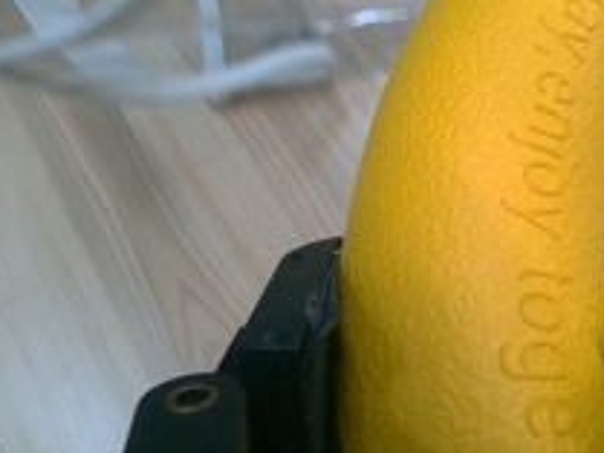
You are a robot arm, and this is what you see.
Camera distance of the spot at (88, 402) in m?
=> 0.278
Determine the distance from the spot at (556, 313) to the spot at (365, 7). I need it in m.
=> 0.274
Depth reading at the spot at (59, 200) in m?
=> 0.321
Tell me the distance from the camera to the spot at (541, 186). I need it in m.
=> 0.075
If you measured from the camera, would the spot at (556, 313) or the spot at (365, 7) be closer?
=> spot at (556, 313)
